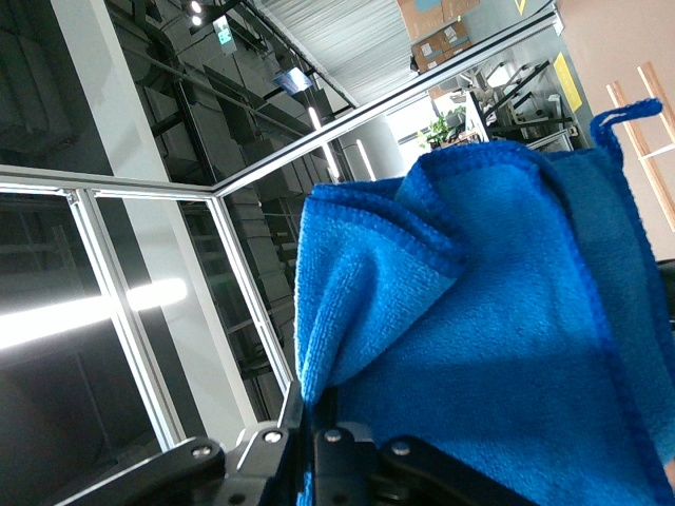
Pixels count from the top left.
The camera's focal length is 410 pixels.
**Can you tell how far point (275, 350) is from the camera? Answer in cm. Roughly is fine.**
about 137 centimeters

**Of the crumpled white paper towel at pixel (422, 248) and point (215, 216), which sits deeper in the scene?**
no crumpled white paper towel in view

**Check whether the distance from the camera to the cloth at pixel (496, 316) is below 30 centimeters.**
yep

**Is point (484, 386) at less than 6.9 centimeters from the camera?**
nope

